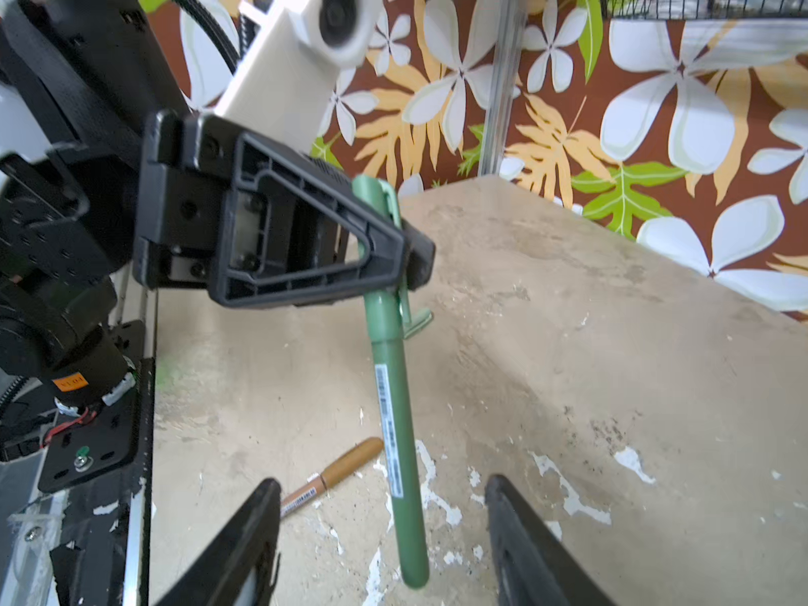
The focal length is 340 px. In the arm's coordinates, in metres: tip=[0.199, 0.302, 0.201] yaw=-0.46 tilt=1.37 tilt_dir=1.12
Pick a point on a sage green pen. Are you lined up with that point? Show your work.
Sage green pen: at (395, 419)
Going straight down, the gripper lands: below the image
Offset right in the image ≈ 0.006 m
Offset up in the image ≈ 0.025 m
Image right, in the arm's axes = (cos(yaw), sin(yaw)) = (cos(-0.46), sin(-0.46)) = (0.896, -0.444)
Image up, in the arm's axes = (-sin(yaw), cos(yaw)) = (0.444, 0.896)
Move = offset right × image right + offset up × image up = 0.006 × (0.896, -0.444) + 0.025 × (0.444, 0.896) = (0.016, 0.020) m
New position = tip + move = (0.199, 0.302) + (0.016, 0.020) = (0.215, 0.322) m
Distance to move = √(0.016² + 0.020²) = 0.026 m
Lined up (within 0.02 m)? 0.026 ≥ 0.02, so no
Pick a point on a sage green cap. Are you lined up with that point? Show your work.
Sage green cap: at (370, 193)
Going straight down, the gripper lands: below the image
Offset right in the image ≈ 0.000 m
Offset up in the image ≈ 0.076 m
Image right, in the arm's axes = (cos(yaw), sin(yaw)) = (cos(-0.46), sin(-0.46)) = (0.896, -0.444)
Image up, in the arm's axes = (-sin(yaw), cos(yaw)) = (0.444, 0.896)
Move = offset right × image right + offset up × image up = 0.000 × (0.896, -0.444) + 0.076 × (0.444, 0.896) = (0.034, 0.068) m
New position = tip + move = (0.199, 0.302) + (0.034, 0.068) = (0.233, 0.370) m
Distance to move = √(0.034² + 0.068²) = 0.076 m
Lined up (within 0.02 m)? 0.076 ≥ 0.02, so no
